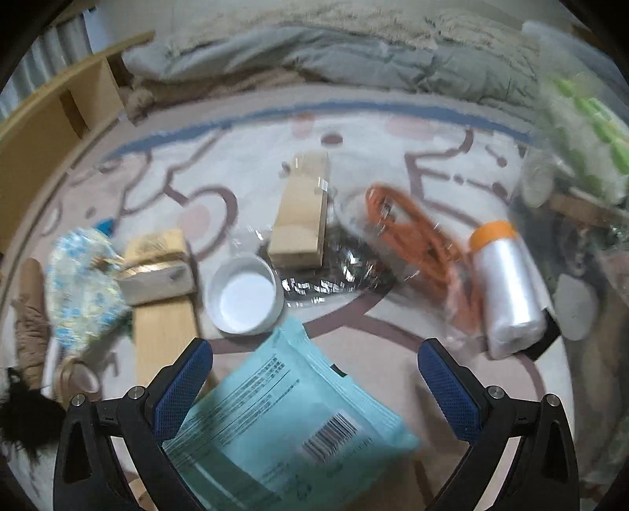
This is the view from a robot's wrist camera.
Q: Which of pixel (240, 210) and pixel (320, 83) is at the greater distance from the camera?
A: Between pixel (240, 210) and pixel (320, 83), the greater distance from the camera belongs to pixel (320, 83).
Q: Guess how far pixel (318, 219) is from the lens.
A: Pixel (318, 219) sits 15.9cm from the camera.
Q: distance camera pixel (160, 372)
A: The camera depth at pixel (160, 372) is 7.4cm.
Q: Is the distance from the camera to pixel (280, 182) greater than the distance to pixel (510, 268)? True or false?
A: True
